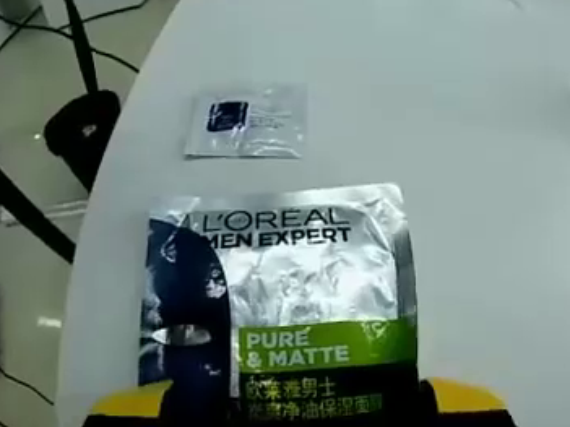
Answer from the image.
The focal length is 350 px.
> From where the camera is, is the white table located at (491, 174) the more distant one compared to the spot at pixel (567, 315)?
A. Yes B. No
A. Yes
> From where the camera is, is the spot at pixel (325, 304) the more distant one compared to the small silver sachet located at (247, 122)?
A. Yes B. No
B. No
> depth from camera for the spot at pixel (405, 133)
A. 8.4 cm B. 18.1 cm
B. 18.1 cm
